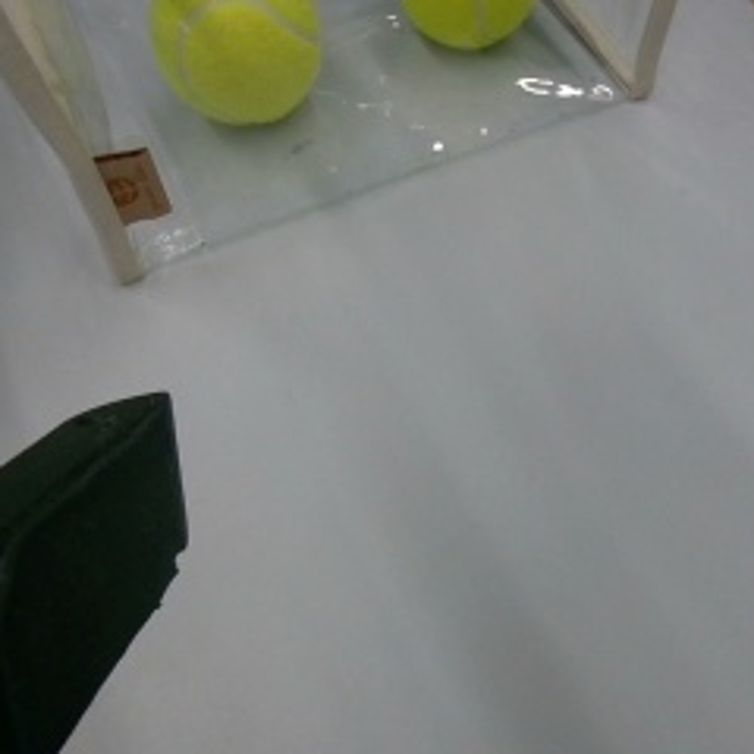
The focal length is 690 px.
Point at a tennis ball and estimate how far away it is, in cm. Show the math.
Pixel: (237, 45)
Endpoints: (158, 62), (318, 62)
Size in pixels = 318 - 158 = 160 px
Actual size ≈ 6.2 cm
Depth = focal length · actual size / size in pixels = 690 · 6.2 / 160 = 26.7 cm
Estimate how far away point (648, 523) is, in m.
0.234
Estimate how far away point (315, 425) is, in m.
0.245
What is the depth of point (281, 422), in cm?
24.5
